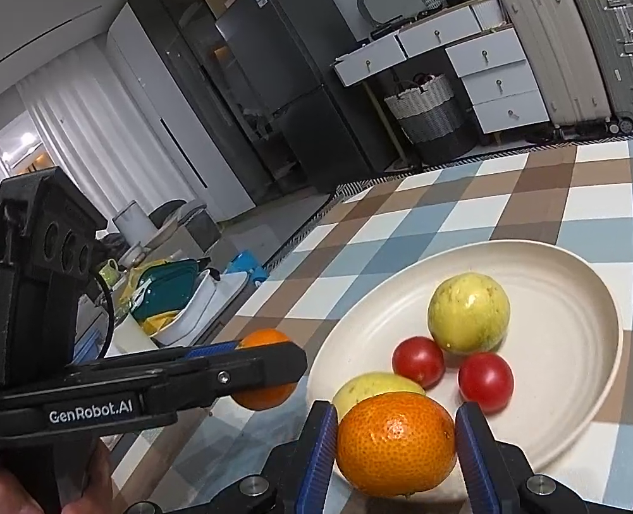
Does pixel (553, 172) sit beyond the 50 cm mark from the camera? Write 1 for yes and 0 for no. 0
What depth does the camera see pixel (130, 124) at? roughly 327.0 cm
Please tell me the depth of pixel (550, 185) as seen from the camera. roughly 34.3 cm
